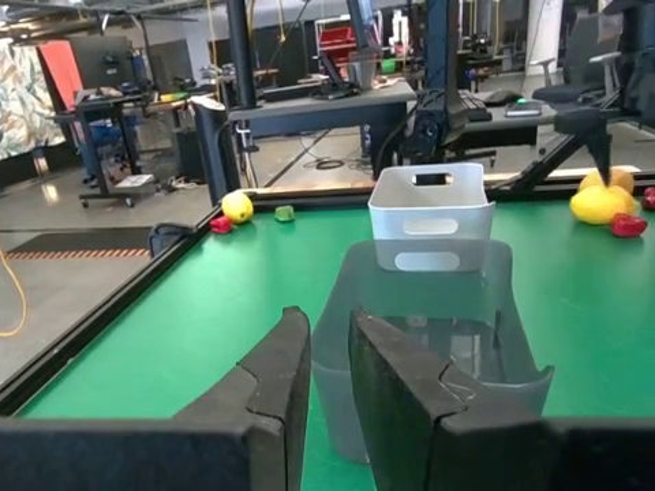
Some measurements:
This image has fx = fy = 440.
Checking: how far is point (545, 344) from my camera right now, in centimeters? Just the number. 39.6
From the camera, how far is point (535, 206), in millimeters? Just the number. 701
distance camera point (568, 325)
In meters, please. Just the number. 0.418
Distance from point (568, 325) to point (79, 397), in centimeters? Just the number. 44.8
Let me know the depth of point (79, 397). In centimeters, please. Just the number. 37.8
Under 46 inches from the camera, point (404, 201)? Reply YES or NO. YES
